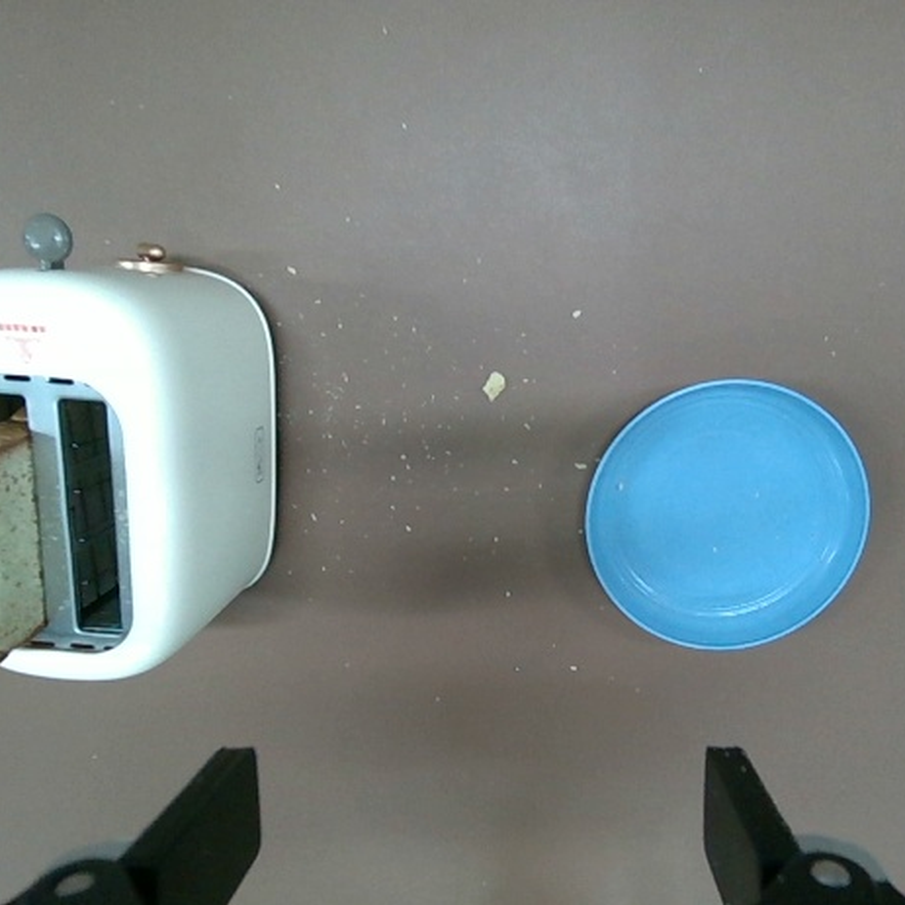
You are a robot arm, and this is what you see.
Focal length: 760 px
For the white toaster at pixel (x=157, y=479) and the blue plate at pixel (x=728, y=515), whose distance to the camera is larger? Answer: blue plate
Tell me if the blue plate at pixel (x=728, y=515) is wider than 30 cm. (yes/no) Answer: No.
